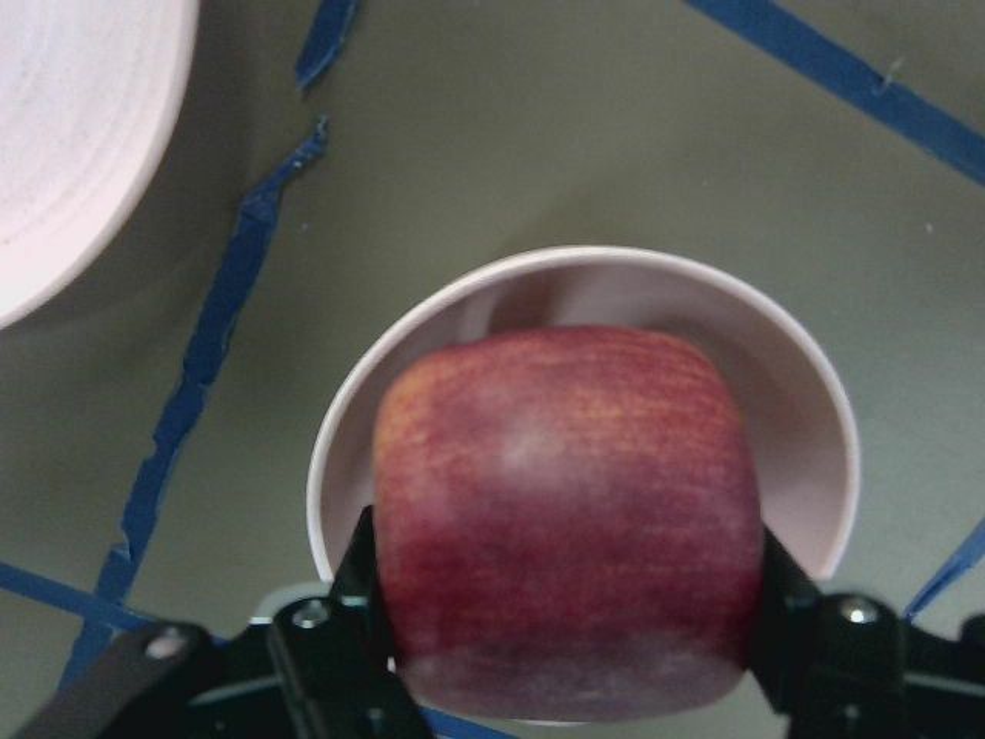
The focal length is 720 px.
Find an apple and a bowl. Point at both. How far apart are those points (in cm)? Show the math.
Apple: pixel (570, 522), depth ≈ 11.6 cm
Bowl: pixel (788, 391), depth ≈ 17.3 cm
Difference across the image ≈ 6.1 cm
Depth difference = 17.3 − 11.6 = 5.7 cm
Total distance = √(difference across the image² + depth difference²) = √(6.1² + 5.7²) = 8.3 cm
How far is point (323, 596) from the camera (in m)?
0.114
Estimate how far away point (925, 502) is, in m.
0.223
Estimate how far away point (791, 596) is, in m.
0.113
